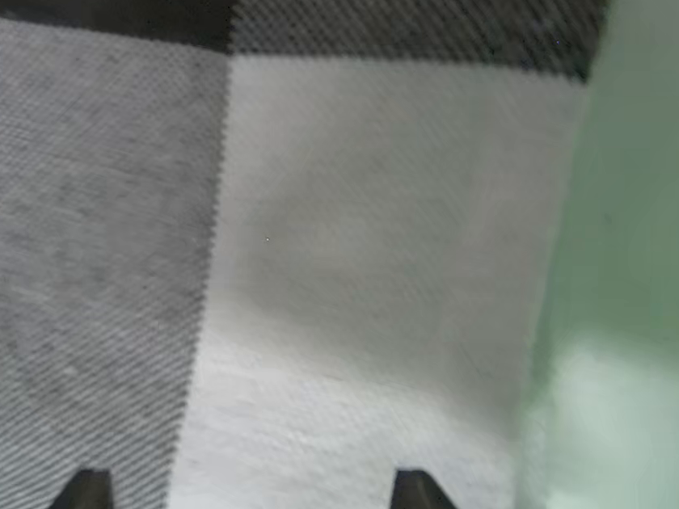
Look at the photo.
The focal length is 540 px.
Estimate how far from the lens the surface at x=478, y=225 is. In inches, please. 5
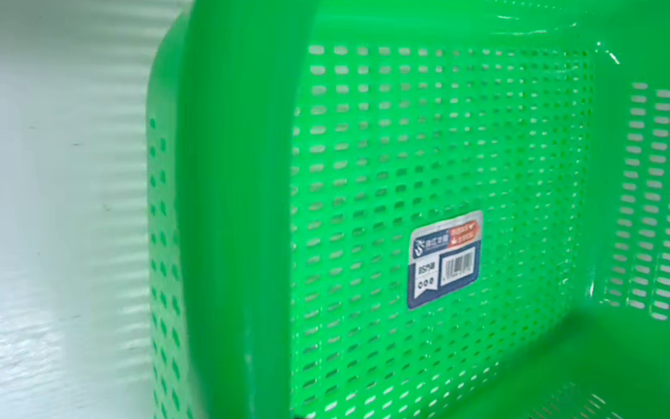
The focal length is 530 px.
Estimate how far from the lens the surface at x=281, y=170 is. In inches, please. 3
